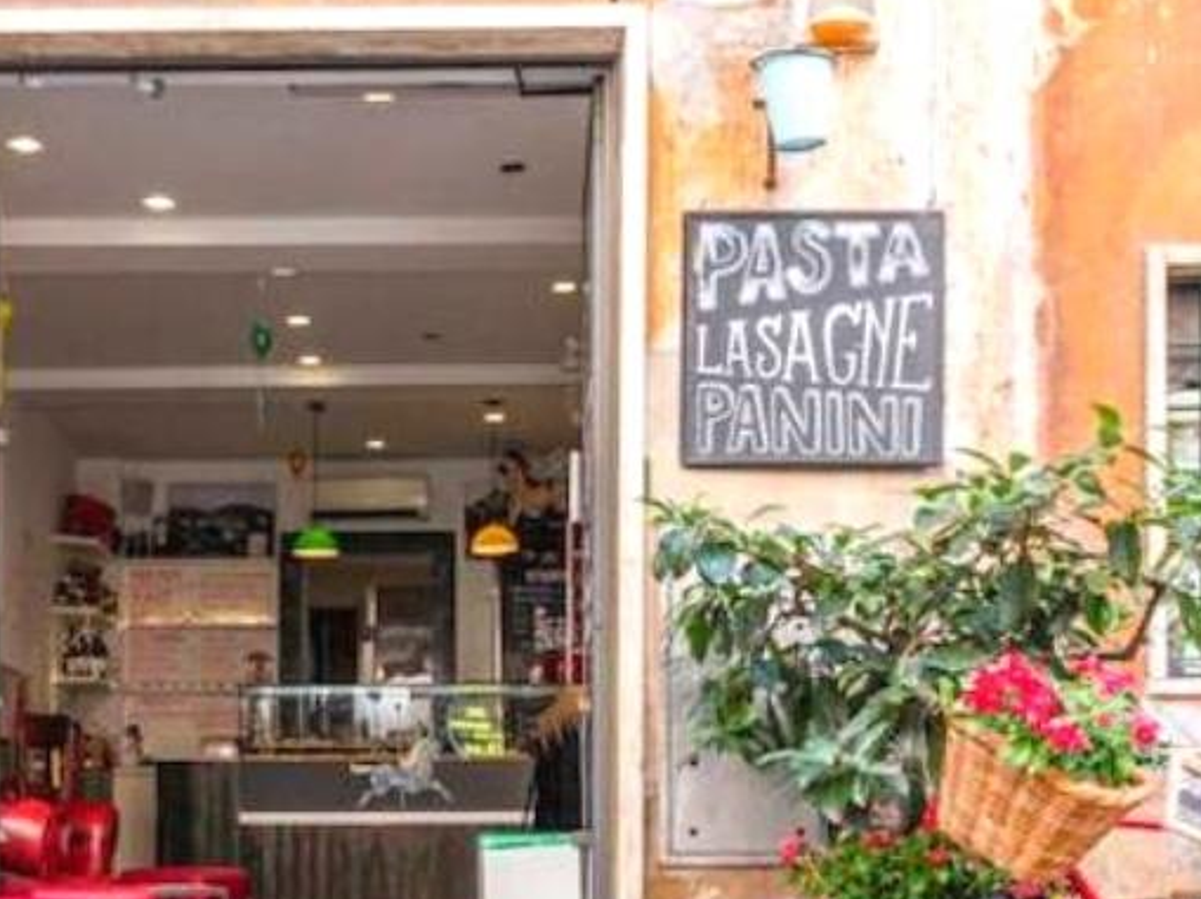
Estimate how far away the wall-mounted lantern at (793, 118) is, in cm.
580.1
